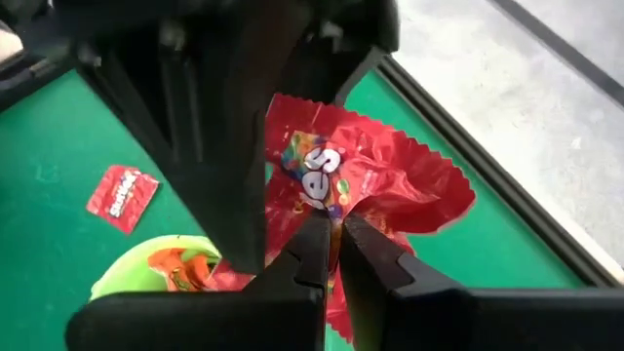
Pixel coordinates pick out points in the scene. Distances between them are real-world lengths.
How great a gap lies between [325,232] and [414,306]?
0.130 feet

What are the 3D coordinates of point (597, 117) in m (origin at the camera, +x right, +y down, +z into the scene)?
(1.136, -0.225, 1.239)

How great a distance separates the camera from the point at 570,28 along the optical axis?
138.0cm

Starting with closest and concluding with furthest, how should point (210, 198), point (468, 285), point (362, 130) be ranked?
point (210, 198) → point (362, 130) → point (468, 285)

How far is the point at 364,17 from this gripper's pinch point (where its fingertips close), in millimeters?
88

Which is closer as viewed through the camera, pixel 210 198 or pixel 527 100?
pixel 210 198

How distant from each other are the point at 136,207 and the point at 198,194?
0.389 metres

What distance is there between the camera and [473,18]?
144.1 centimetres

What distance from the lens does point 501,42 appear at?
4.550 ft

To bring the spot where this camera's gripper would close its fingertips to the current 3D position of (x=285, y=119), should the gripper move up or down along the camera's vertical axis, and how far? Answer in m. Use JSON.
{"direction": "up", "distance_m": 0.038}

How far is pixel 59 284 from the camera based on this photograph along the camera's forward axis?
402mm

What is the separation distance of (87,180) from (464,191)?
500 millimetres

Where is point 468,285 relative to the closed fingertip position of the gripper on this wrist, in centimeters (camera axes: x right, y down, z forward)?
(16.7, 10.6, 24.4)

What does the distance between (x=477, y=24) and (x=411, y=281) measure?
1705 millimetres

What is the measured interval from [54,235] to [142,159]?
15.3 cm

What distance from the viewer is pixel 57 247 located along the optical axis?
419mm

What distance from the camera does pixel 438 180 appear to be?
10.6 centimetres

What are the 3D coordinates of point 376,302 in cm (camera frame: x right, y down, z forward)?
(1.4, 2.7, 6.6)

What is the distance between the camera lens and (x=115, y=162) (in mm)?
449

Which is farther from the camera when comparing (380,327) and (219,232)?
(219,232)

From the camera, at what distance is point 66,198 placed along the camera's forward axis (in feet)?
1.443

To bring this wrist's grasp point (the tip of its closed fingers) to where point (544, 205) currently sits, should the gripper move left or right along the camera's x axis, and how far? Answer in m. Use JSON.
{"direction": "right", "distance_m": 0.255}

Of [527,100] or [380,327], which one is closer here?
[380,327]

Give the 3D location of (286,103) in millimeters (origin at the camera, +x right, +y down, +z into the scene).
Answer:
(-8, -25, 113)

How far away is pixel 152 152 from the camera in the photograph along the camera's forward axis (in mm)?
84

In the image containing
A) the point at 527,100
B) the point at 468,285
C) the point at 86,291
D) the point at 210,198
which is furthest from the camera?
the point at 527,100

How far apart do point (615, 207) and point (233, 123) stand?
1.542 m
